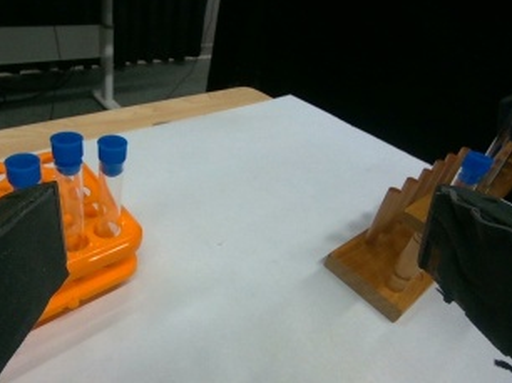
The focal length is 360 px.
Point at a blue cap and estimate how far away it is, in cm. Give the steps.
Pixel: (66, 141)
Opposite edges: (66, 132), (66, 174)
Span in pixels = 174 − 132 = 42 px
True span ≈ 2.2 cm
Depth = focal length × true span / span in pixels = 360 × 2.2 / 42 = 18.9 cm
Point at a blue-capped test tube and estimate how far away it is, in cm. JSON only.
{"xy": [112, 144], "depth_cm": 20.0}
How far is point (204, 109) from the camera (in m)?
0.58
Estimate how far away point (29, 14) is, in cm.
174.6
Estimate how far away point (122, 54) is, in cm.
230.9
